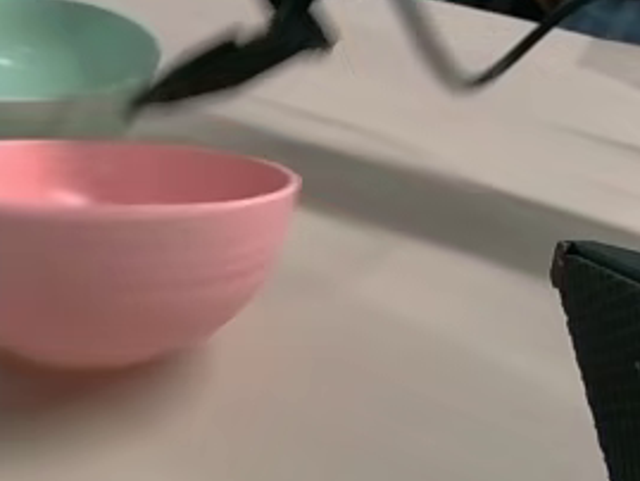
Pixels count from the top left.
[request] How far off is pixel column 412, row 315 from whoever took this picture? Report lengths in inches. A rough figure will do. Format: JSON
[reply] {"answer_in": 14}
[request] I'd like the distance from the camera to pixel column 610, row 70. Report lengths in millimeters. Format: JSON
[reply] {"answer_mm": 662}
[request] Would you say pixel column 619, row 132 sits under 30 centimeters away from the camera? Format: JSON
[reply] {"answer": false}
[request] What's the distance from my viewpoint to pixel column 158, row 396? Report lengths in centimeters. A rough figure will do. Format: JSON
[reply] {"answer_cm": 30}
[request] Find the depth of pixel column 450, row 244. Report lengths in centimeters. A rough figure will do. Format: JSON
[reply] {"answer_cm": 42}
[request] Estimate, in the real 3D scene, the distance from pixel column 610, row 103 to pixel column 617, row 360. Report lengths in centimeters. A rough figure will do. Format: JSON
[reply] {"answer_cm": 54}
